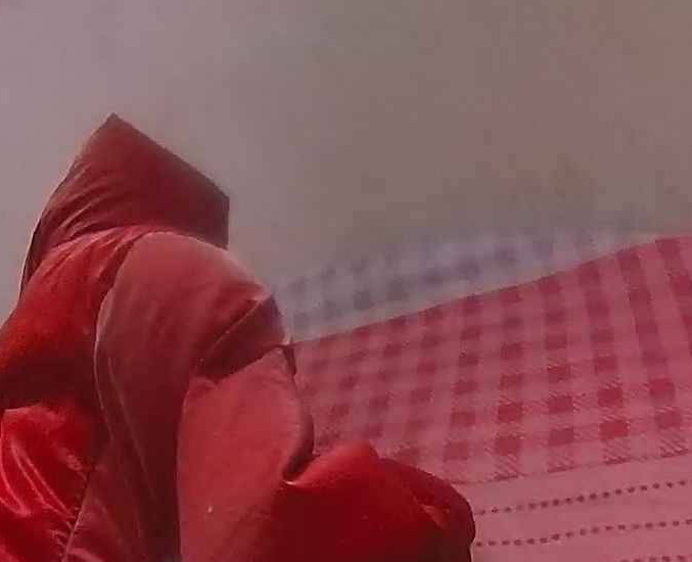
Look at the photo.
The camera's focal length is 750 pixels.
The point at 477,439 lies at roughly 0.37 metres from the camera.
From the camera's viewpoint, the farther of the point at 589,518 and the point at 413,51 is the point at 413,51.
The range from the camera to the point at 505,209 is 0.47 metres.
Looking at the point at 518,179 and the point at 284,224, the one further back is the point at 284,224.
Measured point to point, the point at 496,268 and the point at 518,179 are 0.06 metres apart.
The distance between the camera and the point at 496,268 comes out to 0.48 metres.
